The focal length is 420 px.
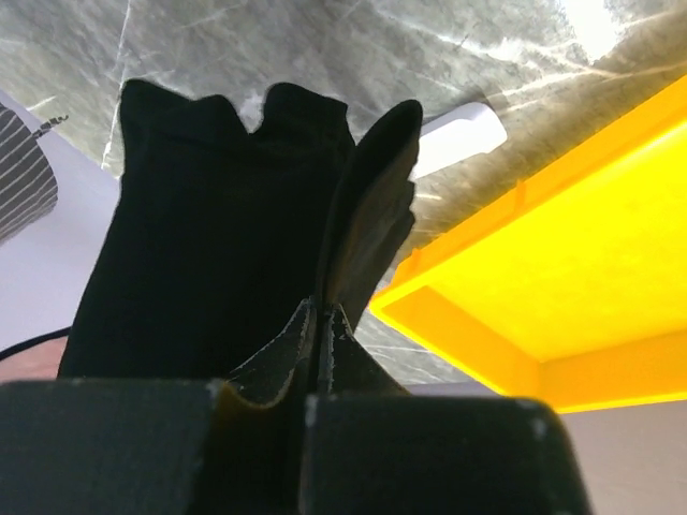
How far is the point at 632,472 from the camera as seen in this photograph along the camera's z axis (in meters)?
0.43

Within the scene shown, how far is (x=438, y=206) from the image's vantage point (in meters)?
0.37

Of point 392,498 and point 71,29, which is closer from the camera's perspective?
point 392,498

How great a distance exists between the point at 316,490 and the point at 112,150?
52.9 centimetres

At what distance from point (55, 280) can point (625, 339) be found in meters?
0.60

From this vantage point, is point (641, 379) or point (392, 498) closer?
point (392, 498)

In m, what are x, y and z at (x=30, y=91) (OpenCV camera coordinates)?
(-0.329, -0.178, 0.439)

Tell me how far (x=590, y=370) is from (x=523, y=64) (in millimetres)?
331

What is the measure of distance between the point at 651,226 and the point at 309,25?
11.32 inches

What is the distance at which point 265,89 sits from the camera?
0.34 meters

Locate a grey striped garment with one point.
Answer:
(22, 188)

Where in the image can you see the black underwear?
(204, 247)

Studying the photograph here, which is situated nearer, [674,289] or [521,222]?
[521,222]

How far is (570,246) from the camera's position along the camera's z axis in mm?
350

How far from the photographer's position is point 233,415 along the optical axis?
4.1cm

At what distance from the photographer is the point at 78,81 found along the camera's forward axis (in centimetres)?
40.1

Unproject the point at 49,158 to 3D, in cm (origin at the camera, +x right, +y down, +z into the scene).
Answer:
(-33.4, -11.7, 47.5)

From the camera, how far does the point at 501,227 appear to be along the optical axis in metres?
0.28

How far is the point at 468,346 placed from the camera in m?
0.46
